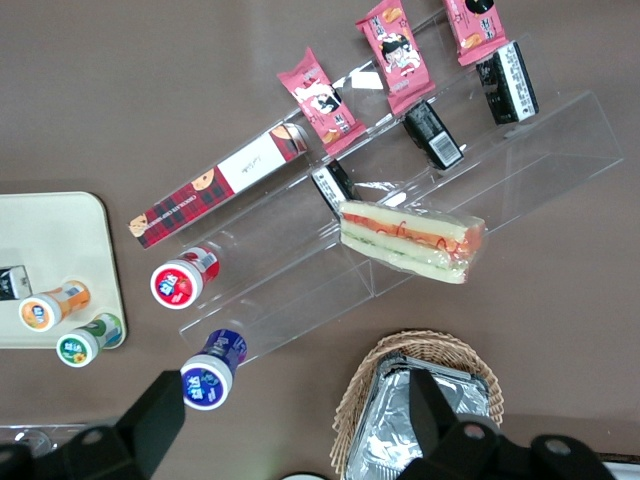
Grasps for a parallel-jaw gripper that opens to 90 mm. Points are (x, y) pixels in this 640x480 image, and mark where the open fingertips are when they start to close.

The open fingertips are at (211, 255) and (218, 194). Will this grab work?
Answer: No

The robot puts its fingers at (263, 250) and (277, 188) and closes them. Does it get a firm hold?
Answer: No

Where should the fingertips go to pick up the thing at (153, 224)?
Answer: [[206, 166], [232, 208]]

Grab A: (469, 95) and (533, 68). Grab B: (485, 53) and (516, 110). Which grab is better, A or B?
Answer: A

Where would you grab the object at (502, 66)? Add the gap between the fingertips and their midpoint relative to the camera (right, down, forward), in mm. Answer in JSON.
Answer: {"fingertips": [[474, 106], [540, 93]], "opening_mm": 68, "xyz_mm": [196, -151, 410]}

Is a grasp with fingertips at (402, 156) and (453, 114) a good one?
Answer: Yes

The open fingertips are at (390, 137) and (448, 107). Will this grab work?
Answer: Yes

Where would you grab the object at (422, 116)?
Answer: [[409, 152], [449, 122]]

